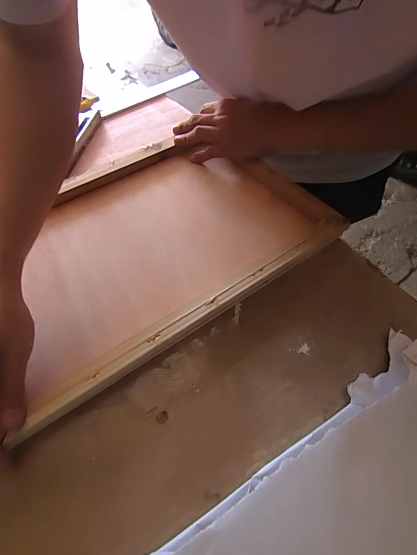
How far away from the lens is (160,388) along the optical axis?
0.265 metres

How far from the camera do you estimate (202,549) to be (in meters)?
0.179

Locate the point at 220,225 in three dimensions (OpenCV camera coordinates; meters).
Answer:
(0.016, -0.066, 0.392)

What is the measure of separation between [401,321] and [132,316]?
0.913 feet

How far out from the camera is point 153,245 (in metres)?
0.365

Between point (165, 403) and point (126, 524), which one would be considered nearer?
point (126, 524)

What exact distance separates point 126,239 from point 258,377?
0.231 m

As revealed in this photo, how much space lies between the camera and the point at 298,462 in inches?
7.94

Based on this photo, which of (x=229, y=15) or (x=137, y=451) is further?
(x=229, y=15)

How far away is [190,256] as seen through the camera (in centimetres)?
35.4

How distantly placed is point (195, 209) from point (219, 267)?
0.111 metres

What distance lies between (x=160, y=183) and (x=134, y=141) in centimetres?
13.5

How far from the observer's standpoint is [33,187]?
11.66 inches

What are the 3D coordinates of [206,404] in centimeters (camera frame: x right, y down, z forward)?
(-0.2, 11.9, 26.0)

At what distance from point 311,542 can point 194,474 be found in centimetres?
9.3

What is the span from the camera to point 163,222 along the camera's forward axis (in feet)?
1.278

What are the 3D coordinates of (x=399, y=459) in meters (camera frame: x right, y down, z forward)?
(0.143, 0.138, 0.210)

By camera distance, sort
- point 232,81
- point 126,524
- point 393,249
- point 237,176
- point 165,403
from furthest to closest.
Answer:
point 393,249 → point 237,176 → point 232,81 → point 165,403 → point 126,524

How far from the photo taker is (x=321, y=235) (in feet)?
1.152

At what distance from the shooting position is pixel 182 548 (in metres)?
0.180

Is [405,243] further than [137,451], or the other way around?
[405,243]

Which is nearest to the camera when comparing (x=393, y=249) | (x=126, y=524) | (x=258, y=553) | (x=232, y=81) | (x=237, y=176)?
(x=258, y=553)

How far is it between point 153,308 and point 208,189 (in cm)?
20.2
